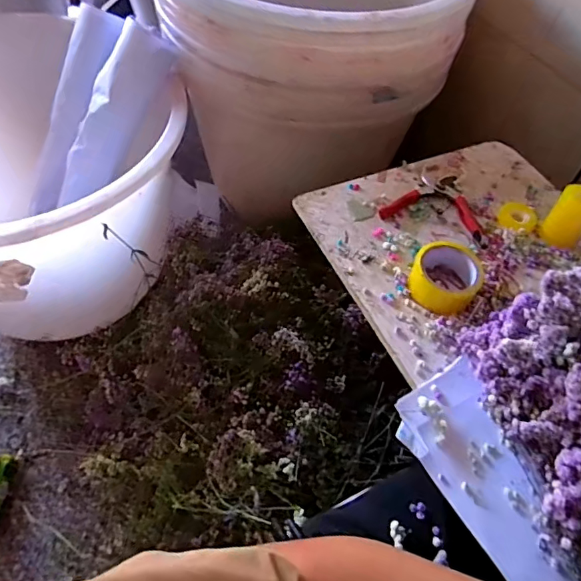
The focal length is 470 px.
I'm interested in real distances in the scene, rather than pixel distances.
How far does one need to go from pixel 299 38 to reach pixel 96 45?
0.470 meters

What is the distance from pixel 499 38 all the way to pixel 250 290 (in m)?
1.006

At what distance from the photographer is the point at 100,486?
108.2 centimetres

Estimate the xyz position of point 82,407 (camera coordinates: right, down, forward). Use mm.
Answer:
(-492, 274, 1162)

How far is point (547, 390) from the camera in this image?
53.9cm

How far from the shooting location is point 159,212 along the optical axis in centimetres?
145.8

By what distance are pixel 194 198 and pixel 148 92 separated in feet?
1.602

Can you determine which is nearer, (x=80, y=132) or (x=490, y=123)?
(x=80, y=132)

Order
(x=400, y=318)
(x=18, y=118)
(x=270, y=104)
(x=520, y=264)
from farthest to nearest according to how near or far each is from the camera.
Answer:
(x=18, y=118) → (x=270, y=104) → (x=520, y=264) → (x=400, y=318)

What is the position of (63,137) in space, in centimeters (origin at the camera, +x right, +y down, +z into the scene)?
(-51.2, -34.7, 106.8)

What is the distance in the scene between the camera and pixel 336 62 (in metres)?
0.891

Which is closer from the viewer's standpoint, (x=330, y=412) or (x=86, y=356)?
(x=330, y=412)

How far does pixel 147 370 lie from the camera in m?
1.049

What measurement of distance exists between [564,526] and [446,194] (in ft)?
1.717

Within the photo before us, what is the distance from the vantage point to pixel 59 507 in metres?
1.080

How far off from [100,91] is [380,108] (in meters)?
0.614

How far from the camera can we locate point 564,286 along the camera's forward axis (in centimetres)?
49.0

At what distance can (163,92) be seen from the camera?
1086mm

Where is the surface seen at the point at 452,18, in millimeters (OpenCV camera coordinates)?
(333, -561, 927)

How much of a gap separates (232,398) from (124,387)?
15.05 inches

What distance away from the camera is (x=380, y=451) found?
831mm

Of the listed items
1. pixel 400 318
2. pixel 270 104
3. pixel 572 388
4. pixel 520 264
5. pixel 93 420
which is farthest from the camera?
pixel 93 420

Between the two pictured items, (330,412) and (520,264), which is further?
(330,412)
